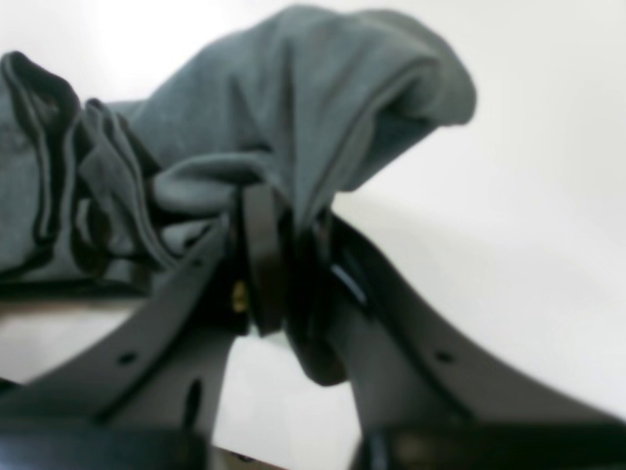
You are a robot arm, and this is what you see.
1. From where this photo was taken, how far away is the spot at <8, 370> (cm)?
25.6 cm.
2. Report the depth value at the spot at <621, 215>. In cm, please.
18.8 cm.
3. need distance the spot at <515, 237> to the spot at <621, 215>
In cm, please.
5.0 cm.
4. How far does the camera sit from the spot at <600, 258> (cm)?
19.0 cm.
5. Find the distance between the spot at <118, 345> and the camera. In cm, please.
5.8 cm.
